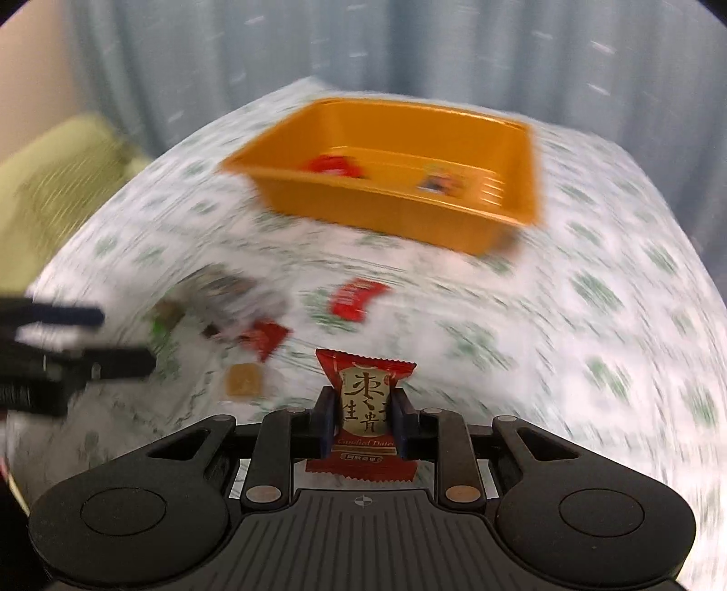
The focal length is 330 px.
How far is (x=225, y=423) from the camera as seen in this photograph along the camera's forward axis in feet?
0.28

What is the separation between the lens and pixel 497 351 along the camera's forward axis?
0.674 ft

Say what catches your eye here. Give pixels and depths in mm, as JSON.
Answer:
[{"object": "red wrapper", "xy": [334, 165], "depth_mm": 332}, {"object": "small red packet", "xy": [266, 339], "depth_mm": 211}, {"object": "small multicoloured sweet", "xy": [439, 182], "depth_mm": 297}, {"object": "pale blue-grey curtain", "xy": [409, 46], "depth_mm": 604}, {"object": "red candied-date packet", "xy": [364, 409], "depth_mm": 127}]

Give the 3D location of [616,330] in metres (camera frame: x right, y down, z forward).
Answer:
(0.195, 0.013, 0.209)

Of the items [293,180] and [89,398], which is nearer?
[89,398]

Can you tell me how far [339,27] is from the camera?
588mm

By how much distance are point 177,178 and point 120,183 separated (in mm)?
797

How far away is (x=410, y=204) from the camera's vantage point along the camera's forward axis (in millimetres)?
238

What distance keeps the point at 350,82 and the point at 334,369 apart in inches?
31.96

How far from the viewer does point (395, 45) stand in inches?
24.29

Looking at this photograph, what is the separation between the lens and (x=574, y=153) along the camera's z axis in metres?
0.43

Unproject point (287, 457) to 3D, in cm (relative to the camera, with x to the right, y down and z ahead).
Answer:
(-1.7, 3.2, 7.0)

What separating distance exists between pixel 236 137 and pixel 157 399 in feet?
1.51

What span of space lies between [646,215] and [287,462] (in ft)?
1.58

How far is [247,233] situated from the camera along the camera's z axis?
30.1cm

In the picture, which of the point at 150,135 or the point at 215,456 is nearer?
the point at 215,456

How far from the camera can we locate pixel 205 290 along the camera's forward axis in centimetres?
20.6

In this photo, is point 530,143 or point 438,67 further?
point 438,67
